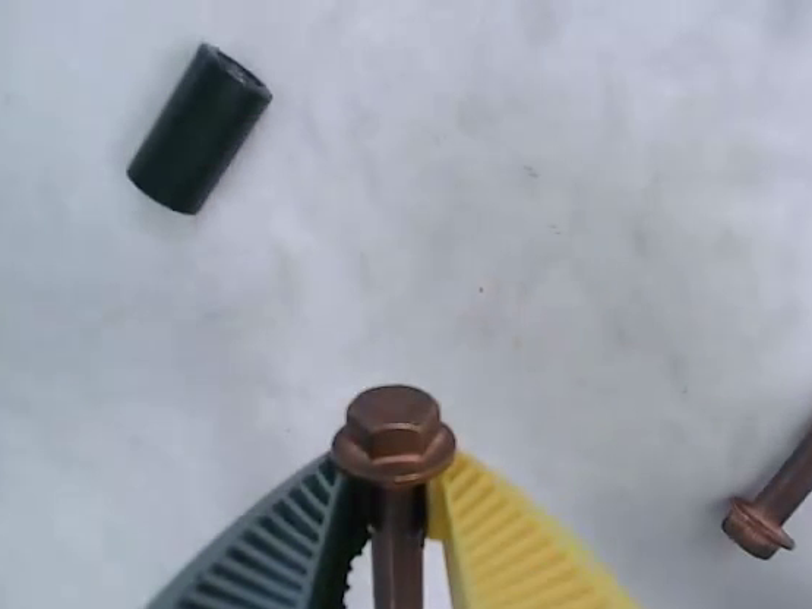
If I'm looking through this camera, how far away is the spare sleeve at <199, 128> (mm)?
166
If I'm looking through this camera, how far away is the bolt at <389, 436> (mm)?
115
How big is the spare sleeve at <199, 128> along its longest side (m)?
0.041
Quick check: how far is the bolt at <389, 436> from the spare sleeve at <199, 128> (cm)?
10.2
